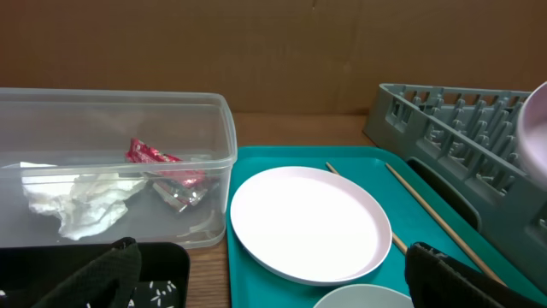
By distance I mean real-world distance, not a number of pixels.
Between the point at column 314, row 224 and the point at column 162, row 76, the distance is 0.425 m.
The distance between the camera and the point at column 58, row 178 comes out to 0.219 m.
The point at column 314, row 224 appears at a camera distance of 0.331 m.
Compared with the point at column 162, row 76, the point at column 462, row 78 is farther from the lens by 0.129 m.
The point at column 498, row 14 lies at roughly 0.616 m from the camera.
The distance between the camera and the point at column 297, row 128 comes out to 0.577 m.
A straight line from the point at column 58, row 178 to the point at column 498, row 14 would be 0.850 m long.
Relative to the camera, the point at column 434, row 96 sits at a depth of 0.595 m.
